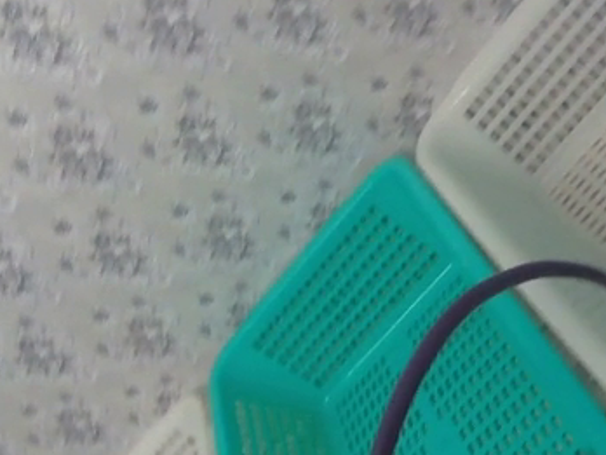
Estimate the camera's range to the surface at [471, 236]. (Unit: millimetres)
428 mm

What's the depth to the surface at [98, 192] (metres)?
0.533 m

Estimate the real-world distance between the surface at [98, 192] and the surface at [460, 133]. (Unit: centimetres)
27.8 cm

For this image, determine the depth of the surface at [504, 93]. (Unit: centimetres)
51.1 cm

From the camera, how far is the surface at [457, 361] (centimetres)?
51.7 cm

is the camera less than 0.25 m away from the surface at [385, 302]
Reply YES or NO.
NO

